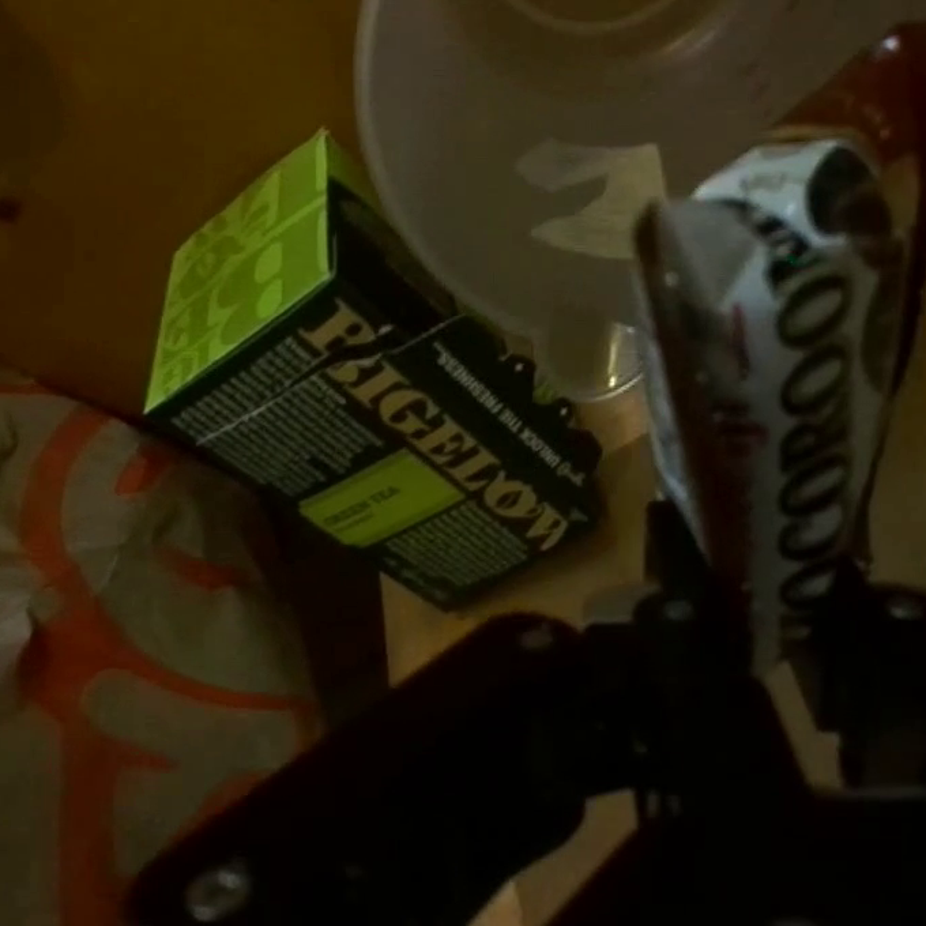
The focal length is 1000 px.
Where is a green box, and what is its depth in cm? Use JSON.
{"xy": [356, 399], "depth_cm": 27.5}
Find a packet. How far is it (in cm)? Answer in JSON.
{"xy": [786, 260], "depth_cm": 9.3}
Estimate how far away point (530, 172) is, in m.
0.273
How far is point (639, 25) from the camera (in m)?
0.306
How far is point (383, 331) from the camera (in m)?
0.269
